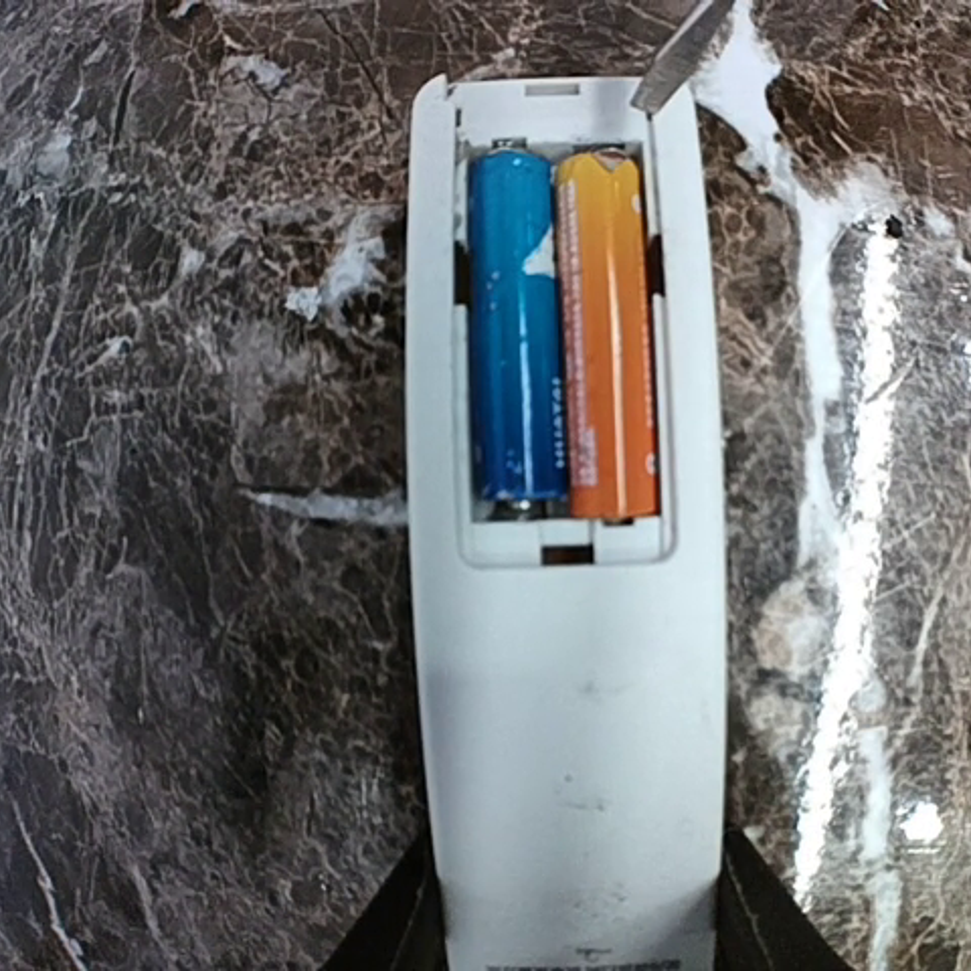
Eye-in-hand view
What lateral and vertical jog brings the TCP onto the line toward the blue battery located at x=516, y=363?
8 millimeters left, 69 millimeters up
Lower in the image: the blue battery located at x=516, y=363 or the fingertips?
The fingertips
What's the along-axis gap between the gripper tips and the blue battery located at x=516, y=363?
Approximately 12 millimeters
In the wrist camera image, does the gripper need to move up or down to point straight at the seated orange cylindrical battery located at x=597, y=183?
Up
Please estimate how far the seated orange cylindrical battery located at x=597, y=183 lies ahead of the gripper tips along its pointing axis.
Approximately 21 millimeters
